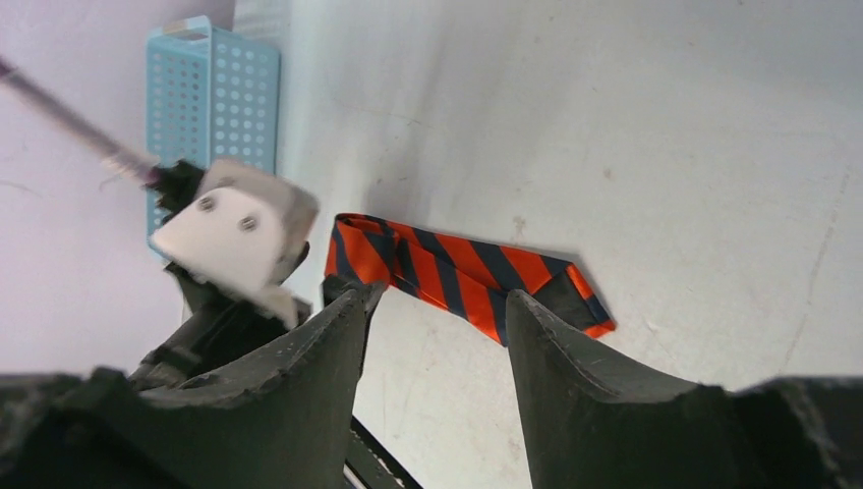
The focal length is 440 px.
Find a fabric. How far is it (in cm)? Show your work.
Pixel: (457, 272)
Edges: (464, 318), (481, 243)
Size in pixels = sqrt((481 - 464)^2 + (318 - 243)^2) = 77 px
True size: about 6.0 cm
Distance = focal length * true size / size in pixels = 440 * 6.0 / 77 = 34.3 cm
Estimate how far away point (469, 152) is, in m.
0.342
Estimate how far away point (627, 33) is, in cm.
25.9
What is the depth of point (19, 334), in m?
0.614
